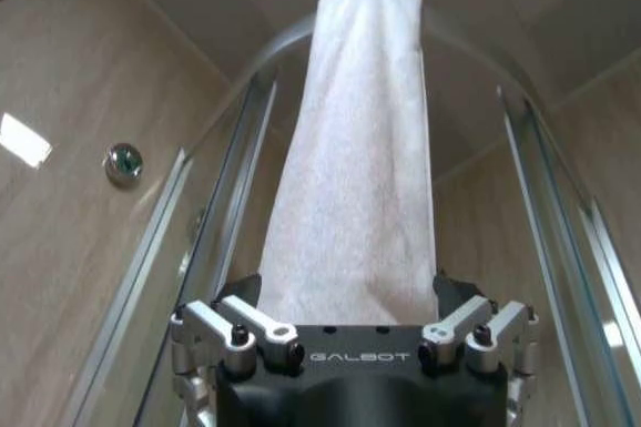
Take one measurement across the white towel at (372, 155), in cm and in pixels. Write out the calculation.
Real size ≈ 19.1 cm
Edges: (288, 157), (428, 154)
Size in pixels = √((428 − 288)² + (157 − 154)²) = 140 px
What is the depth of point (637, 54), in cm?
107.0
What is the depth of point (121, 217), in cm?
93.0
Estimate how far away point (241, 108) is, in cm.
82.3
